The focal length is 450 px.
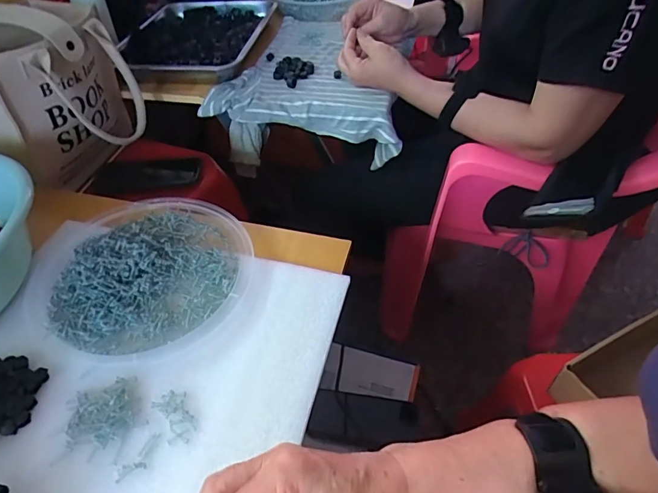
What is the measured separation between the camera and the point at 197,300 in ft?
1.554

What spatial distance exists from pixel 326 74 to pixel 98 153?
406mm

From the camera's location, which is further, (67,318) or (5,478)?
(67,318)

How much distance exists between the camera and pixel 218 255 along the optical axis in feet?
1.704

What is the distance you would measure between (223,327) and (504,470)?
0.278m

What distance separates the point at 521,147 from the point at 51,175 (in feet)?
2.229

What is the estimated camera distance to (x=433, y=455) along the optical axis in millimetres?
317

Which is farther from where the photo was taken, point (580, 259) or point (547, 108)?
point (580, 259)

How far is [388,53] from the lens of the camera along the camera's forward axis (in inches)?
27.09

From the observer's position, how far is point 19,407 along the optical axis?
387mm

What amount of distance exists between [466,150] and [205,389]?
0.497 meters

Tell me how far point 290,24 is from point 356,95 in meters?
0.309

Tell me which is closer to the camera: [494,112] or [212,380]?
[212,380]

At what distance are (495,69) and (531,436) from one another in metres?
0.529

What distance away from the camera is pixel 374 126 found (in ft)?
2.247

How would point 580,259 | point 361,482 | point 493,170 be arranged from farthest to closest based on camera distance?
1. point 580,259
2. point 493,170
3. point 361,482

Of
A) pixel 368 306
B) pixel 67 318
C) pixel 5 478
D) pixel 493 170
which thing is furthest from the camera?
pixel 368 306

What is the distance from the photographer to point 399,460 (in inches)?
12.34

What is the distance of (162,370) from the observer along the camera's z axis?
1.374 feet

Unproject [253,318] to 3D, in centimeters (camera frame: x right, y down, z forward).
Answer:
(-8.2, 7.7, 47.1)

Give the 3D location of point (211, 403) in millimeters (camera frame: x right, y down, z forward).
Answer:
(-109, 145, 404)

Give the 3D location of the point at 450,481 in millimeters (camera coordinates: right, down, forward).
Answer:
(81, 158, 307)

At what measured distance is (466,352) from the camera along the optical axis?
100.7 cm
